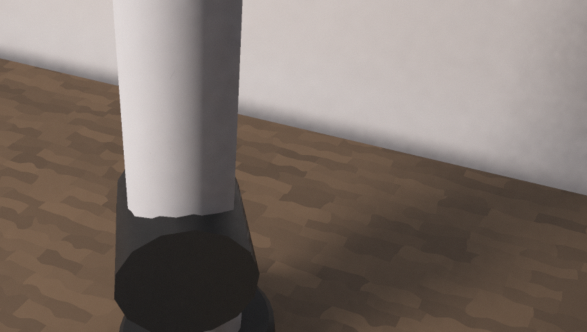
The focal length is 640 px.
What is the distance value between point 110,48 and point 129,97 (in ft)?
2.254

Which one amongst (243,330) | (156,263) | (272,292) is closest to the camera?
(156,263)

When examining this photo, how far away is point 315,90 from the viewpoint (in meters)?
0.867

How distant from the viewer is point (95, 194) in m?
0.683

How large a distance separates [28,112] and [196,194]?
538mm

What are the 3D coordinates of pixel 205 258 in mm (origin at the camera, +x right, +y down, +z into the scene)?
(-54, 57, 392)

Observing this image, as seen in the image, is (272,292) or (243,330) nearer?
(243,330)

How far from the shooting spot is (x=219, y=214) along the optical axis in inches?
15.79

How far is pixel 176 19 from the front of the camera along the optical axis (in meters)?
0.318

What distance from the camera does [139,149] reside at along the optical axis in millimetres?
369

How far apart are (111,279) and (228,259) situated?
0.225m

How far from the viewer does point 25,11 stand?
40.76 inches

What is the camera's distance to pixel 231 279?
40.7cm

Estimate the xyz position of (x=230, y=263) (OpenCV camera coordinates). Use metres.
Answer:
(-0.039, 0.061, 0.399)

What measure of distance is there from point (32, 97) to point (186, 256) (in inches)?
22.63

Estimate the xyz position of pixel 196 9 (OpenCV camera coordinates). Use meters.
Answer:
(-0.048, -0.078, 0.318)

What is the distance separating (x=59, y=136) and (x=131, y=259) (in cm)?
45.1

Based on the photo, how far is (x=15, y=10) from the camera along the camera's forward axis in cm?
104.4

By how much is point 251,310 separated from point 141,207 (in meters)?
0.150

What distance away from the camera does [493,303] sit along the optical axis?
54.5 centimetres

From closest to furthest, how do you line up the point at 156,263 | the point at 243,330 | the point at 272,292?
1. the point at 156,263
2. the point at 243,330
3. the point at 272,292

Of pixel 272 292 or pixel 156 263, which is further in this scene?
pixel 272 292

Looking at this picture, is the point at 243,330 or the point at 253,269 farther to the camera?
the point at 243,330
